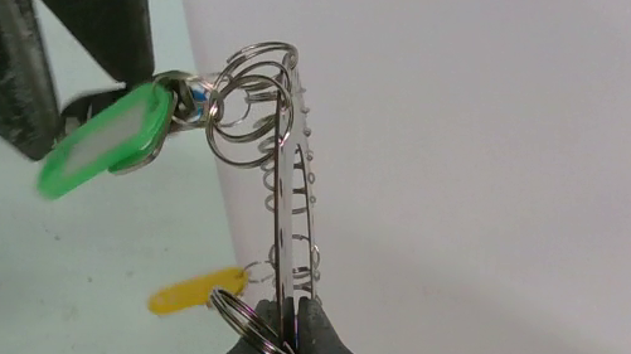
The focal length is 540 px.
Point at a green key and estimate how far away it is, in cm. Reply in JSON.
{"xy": [116, 142], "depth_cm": 13.9}
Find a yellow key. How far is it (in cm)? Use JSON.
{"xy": [183, 295], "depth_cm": 57.8}
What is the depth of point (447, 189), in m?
0.59
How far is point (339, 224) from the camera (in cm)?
64.7
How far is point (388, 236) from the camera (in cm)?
62.1
